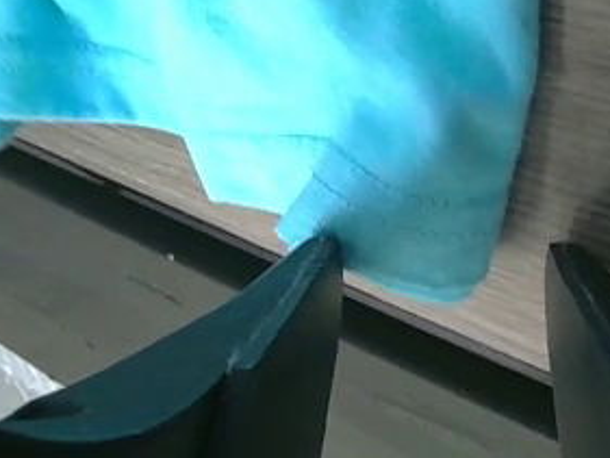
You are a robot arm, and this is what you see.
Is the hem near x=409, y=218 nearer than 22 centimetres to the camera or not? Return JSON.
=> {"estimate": true}
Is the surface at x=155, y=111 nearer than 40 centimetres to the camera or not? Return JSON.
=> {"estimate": true}
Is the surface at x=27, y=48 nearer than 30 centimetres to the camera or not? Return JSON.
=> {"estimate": true}
